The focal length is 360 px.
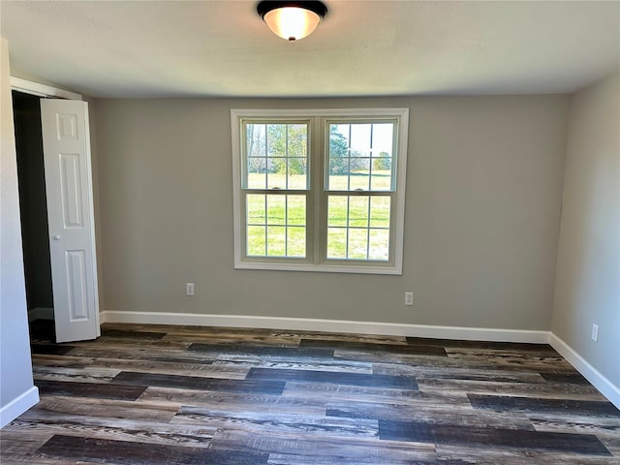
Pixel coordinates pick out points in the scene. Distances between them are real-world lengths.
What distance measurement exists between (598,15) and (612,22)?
136mm

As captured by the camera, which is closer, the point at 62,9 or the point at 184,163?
the point at 62,9

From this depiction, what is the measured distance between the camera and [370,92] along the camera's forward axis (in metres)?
3.12

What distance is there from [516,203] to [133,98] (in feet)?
12.1

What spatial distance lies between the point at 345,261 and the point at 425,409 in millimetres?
1553

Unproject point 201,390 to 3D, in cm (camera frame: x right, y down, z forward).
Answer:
(-77, 111, 254)

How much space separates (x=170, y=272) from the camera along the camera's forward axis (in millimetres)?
3699

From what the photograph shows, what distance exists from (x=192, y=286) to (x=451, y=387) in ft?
8.35

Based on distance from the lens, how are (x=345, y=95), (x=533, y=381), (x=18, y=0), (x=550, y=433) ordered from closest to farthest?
(x=18, y=0), (x=550, y=433), (x=533, y=381), (x=345, y=95)

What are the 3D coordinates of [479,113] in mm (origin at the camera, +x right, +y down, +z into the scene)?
(1488, -1044, 3186)

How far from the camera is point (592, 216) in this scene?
275 cm

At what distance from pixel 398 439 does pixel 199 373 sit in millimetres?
1539

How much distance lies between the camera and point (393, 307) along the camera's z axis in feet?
11.6

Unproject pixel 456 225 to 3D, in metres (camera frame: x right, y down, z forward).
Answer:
(1.35, -0.07, 3.34)

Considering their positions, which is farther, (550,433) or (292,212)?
(292,212)

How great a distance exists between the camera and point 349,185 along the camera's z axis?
11.4ft

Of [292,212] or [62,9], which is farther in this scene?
[292,212]

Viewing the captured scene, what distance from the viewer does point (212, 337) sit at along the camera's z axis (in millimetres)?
3457

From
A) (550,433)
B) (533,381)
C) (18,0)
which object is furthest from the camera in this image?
(533,381)

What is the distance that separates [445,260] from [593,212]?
1170 mm

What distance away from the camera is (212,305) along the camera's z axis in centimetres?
372

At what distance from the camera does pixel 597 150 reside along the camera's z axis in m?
2.72

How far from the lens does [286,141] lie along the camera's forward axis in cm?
350
